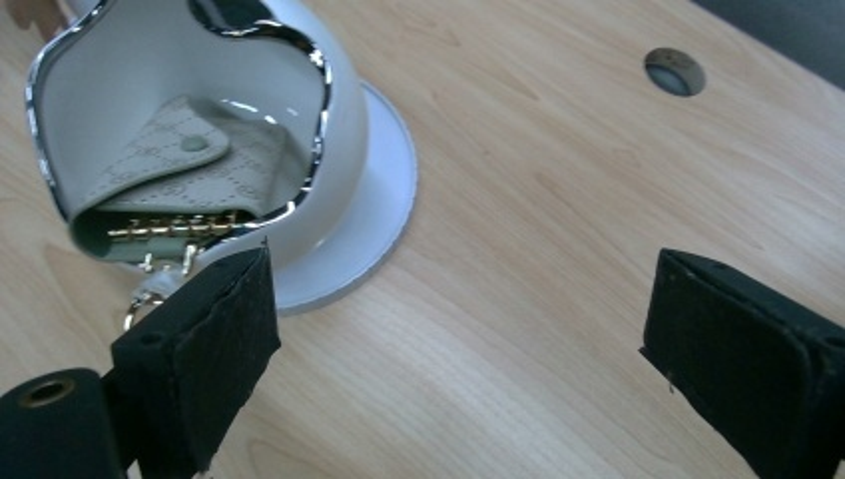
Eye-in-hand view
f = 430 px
<question>How wide must the gripper open to fit around the patterned grey key pouch seen at x=186, y=184 in inches? Just the number.</question>
<answer>2.4</answer>
<question>Range to the patterned grey key pouch seen at x=186, y=184 in inches? Just the number.</question>
<answer>6.5</answer>
